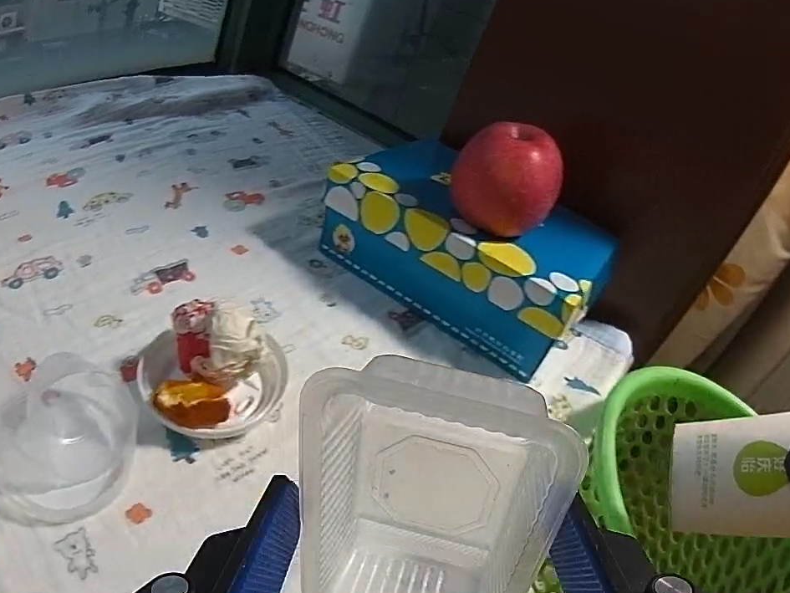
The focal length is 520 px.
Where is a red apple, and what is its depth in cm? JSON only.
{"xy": [509, 168], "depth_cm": 33.6}
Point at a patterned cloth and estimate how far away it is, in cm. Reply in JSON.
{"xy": [95, 206], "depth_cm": 39.3}
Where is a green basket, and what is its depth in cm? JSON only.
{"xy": [755, 575], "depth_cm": 36.7}
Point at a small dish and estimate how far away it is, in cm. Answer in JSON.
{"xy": [253, 398], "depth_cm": 30.8}
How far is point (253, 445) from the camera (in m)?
0.29
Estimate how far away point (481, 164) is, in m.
0.34
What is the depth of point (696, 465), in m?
0.20
